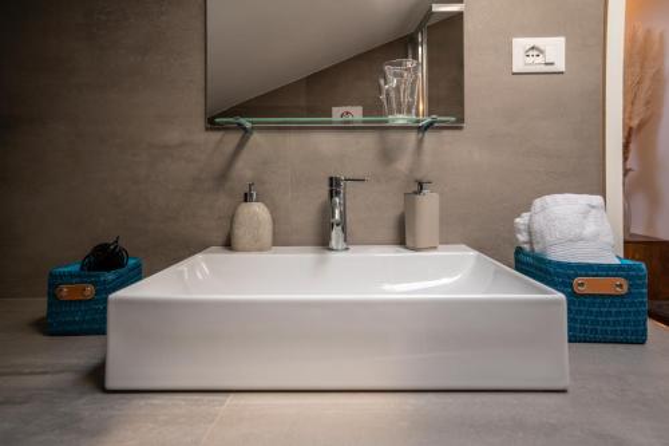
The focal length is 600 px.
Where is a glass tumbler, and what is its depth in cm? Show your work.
Pixel: (400, 87)
Endpoints: (399, 119), (403, 59)
Apparent size = sqrt((403 - 399)^2 + (119 - 59)^2) = 60 px
Physical size: about 13.6 cm
Depth = focal length * physical size / apparent size = 600 * 13.6 / 60 = 136.0 cm
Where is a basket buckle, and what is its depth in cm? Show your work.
Pixel: (601, 285)
Endpoints: (571, 285), (628, 287)
Apparent size = sqrt((628 - 571)^2 + (287 - 285)^2) = 57 px
Physical size: about 10.1 cm
Depth = focal length * physical size / apparent size = 600 * 10.1 / 57 = 106.3 cm
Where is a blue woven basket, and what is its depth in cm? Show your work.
Pixel: (594, 306)
Endpoints: (515, 255), (646, 326)
Apparent size = sqrt((646 - 515)^2 + (326 - 255)^2) = 149 px
Physical size: about 26.9 cm
Depth = focal length * physical size / apparent size = 600 * 26.9 / 149 = 108.3 cm
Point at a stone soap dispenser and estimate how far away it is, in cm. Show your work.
Pixel: (252, 224)
Endpoints: (250, 251), (252, 182)
Apparent size = sqrt((252 - 250)^2 + (251 - 182)^2) = 69 px
Physical size: about 14.9 cm
Depth = focal length * physical size / apparent size = 600 * 14.9 / 69 = 129.6 cm
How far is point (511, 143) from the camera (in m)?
1.38
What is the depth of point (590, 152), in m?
1.38
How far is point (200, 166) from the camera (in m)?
1.38
